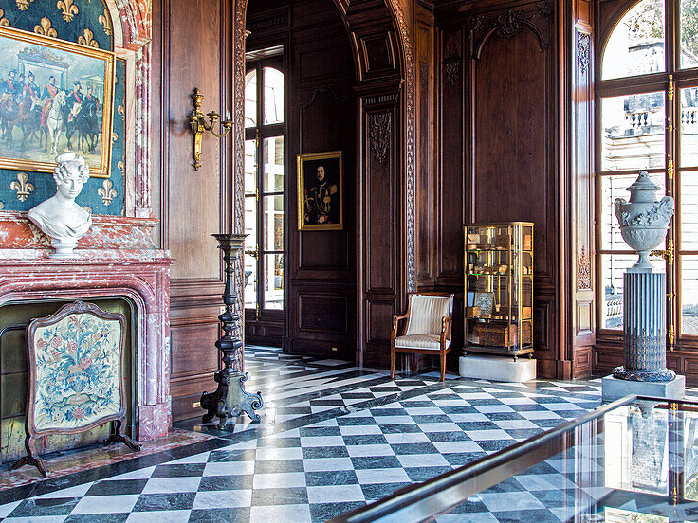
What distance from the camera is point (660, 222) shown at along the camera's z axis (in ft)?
18.9

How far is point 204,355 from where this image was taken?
19.3 feet

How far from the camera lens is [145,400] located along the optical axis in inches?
203

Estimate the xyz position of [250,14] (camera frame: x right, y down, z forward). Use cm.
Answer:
(-137, -347, 1010)

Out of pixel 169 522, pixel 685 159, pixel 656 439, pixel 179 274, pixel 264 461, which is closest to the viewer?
pixel 656 439

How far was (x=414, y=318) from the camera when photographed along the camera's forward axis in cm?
787

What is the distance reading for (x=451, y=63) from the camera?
27.4 ft

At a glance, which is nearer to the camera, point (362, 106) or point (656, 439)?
point (656, 439)

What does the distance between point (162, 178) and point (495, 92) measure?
4120mm

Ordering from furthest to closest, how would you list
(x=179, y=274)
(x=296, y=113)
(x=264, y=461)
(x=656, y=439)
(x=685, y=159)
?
1. (x=296, y=113)
2. (x=685, y=159)
3. (x=179, y=274)
4. (x=264, y=461)
5. (x=656, y=439)

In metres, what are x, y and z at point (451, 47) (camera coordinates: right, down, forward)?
(1.22, -2.53, 8.36)

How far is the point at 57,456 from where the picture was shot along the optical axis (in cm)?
475

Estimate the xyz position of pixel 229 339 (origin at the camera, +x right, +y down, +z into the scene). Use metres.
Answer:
(-0.91, 0.59, 5.62)

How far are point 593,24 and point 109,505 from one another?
22.3 feet

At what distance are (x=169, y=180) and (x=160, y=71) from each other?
834mm

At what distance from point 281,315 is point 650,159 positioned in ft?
17.3

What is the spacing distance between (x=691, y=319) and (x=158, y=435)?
17.3 ft

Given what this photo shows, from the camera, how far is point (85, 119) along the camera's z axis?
5.05 meters

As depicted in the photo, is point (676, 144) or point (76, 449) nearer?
point (76, 449)

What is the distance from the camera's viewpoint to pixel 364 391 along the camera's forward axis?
270 inches

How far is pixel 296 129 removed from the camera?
9752 mm

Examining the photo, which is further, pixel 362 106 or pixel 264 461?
pixel 362 106

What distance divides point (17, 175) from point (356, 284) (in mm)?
4504
